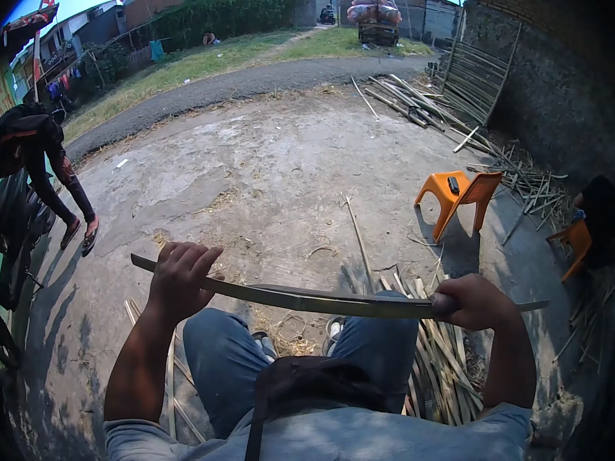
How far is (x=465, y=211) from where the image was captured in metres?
1.139

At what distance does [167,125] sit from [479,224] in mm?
2531

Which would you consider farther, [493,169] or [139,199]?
[493,169]

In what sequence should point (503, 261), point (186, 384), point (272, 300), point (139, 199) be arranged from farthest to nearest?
point (139, 199) > point (503, 261) > point (186, 384) > point (272, 300)

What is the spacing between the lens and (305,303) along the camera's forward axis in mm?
323

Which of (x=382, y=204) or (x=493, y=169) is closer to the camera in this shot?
(x=382, y=204)

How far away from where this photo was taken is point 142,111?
185.8cm

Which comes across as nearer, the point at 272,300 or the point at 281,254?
the point at 272,300

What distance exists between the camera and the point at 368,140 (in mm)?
1554

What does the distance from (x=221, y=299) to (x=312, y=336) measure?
1.256ft

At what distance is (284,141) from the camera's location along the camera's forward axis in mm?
1517

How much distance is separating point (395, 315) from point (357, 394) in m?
0.148

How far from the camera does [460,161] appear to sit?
1.454 metres

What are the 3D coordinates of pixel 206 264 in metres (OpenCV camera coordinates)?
(-0.141, 0.047, 0.308)

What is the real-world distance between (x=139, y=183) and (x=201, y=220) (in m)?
0.675

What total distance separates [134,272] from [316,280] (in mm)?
867

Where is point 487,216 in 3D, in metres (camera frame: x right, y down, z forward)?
(1.097, -0.088, 1.129)

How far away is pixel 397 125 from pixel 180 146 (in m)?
1.723

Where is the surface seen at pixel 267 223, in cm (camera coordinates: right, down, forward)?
(-19.2, -3.5, 111.5)

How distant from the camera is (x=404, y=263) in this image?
990 millimetres

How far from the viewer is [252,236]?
106.2 cm

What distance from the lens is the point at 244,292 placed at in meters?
0.325

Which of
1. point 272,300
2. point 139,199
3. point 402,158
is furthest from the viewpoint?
point 402,158
